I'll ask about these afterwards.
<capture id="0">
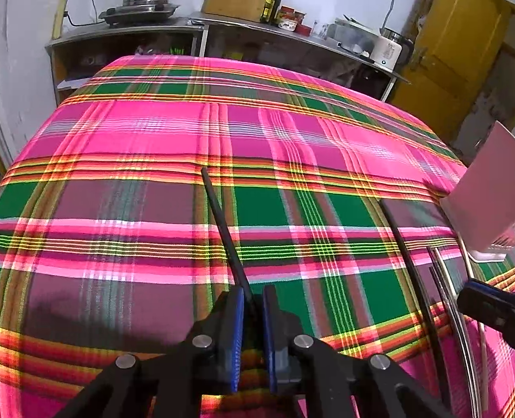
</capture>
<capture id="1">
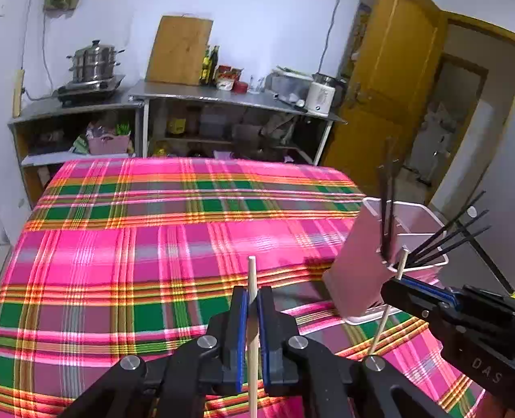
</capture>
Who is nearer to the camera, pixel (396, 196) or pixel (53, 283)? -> Pixel (53, 283).
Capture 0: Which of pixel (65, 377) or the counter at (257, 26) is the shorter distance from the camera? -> Pixel (65, 377).
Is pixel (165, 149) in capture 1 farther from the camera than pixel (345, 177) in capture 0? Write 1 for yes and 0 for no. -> 1
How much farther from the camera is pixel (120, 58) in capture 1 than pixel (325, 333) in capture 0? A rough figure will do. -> 1.01 meters.
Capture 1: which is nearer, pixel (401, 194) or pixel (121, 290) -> Pixel (121, 290).
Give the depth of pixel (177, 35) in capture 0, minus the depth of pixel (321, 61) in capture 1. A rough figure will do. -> -0.68 meters.
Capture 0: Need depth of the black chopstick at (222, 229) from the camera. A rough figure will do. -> Approx. 0.15 meters.
